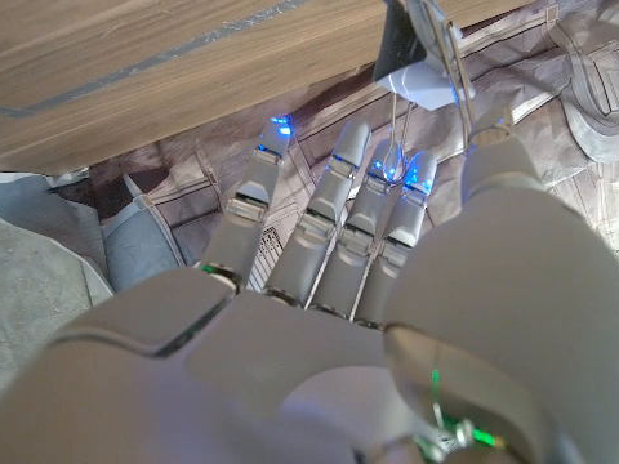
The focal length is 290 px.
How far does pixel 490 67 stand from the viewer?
0.54 meters

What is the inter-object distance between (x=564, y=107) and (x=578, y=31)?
13.8 centimetres

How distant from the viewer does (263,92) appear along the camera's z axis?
562mm

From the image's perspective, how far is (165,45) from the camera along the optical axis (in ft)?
1.18

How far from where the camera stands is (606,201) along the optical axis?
52.8cm

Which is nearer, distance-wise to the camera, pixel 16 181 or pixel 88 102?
pixel 88 102

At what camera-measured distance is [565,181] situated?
0.54m

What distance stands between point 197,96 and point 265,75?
0.11m

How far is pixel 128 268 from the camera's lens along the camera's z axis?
66.9cm

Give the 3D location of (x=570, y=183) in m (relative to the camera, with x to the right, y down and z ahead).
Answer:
(0.554, -0.096, 0.537)

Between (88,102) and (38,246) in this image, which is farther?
(38,246)

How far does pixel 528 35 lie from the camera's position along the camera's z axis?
516mm

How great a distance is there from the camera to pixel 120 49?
13.64 inches

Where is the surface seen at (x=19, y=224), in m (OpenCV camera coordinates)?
(-0.510, -0.010, 0.598)

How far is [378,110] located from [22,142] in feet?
1.86

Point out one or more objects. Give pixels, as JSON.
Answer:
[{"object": "paper clamp", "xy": [421, 52]}]

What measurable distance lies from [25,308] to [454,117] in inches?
33.53

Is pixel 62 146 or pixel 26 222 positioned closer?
pixel 62 146
